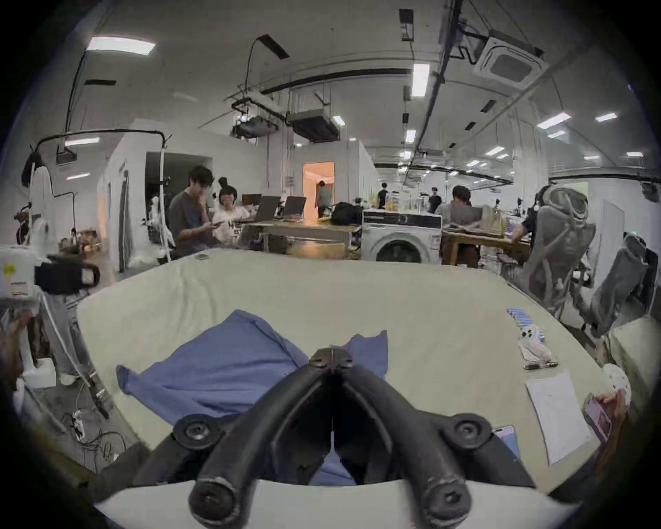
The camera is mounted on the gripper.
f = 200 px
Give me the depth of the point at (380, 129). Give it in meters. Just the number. 6.54
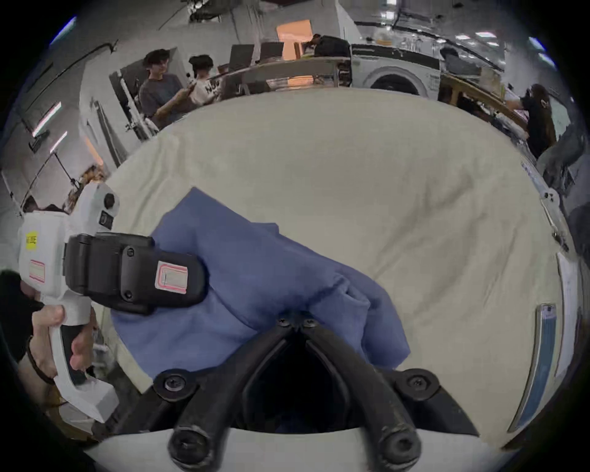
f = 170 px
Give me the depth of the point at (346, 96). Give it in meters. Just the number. 0.45
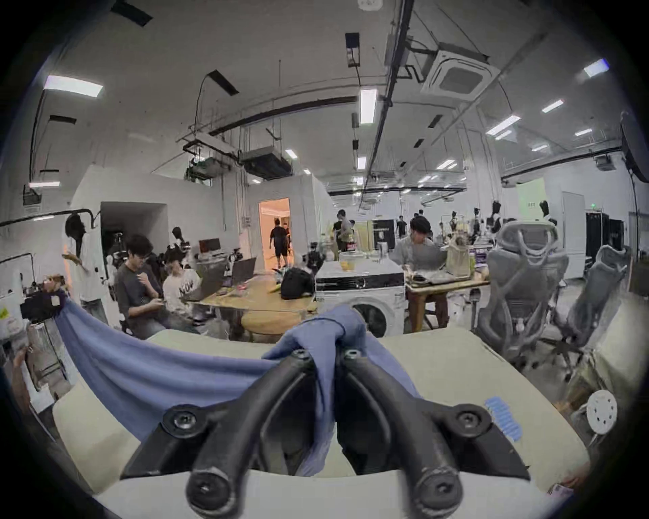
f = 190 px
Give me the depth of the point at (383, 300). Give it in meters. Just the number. 1.19
